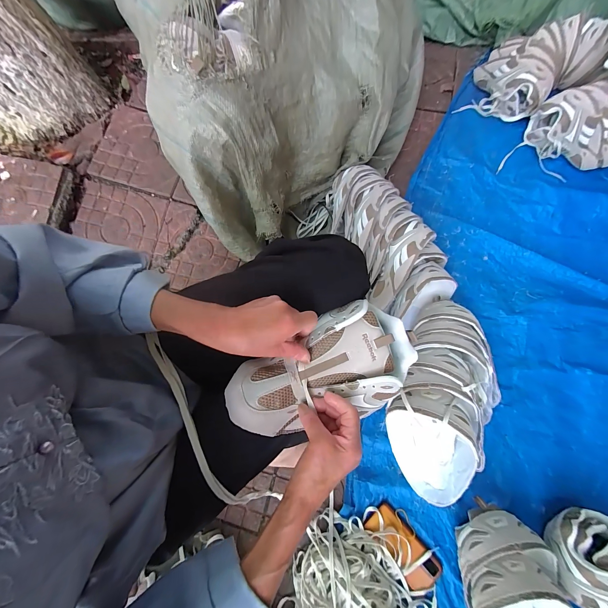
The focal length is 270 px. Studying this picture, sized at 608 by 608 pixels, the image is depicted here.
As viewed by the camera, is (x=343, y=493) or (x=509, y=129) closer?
(x=343, y=493)

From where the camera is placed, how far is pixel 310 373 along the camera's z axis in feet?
1.087

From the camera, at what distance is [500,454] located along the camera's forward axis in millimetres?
620

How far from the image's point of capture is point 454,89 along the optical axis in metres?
0.919

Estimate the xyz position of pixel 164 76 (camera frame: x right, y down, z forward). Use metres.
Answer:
(-0.253, -0.411, 0.496)

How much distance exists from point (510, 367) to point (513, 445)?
0.586 feet

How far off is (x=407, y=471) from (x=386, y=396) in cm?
39.7

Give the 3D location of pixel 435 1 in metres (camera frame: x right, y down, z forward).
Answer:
(0.474, -1.093, 0.992)

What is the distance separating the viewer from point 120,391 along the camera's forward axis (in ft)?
1.004

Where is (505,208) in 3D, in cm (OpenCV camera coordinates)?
(57.9, -27.6, 78.8)

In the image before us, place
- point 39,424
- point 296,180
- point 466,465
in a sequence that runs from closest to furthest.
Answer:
1. point 39,424
2. point 466,465
3. point 296,180

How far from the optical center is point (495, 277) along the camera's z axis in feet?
2.451

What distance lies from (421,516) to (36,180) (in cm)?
130.4

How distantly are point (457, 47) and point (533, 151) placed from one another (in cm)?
52.9

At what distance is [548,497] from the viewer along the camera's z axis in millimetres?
593

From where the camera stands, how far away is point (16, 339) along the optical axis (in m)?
0.212

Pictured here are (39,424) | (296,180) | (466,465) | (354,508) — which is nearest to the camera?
(39,424)

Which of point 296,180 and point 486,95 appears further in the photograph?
point 486,95

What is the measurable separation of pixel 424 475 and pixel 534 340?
1.436 feet

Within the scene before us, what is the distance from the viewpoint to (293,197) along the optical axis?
0.725 m

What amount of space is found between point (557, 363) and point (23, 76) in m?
1.547

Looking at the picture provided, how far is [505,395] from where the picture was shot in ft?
2.152

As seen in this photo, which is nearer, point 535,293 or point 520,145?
point 535,293
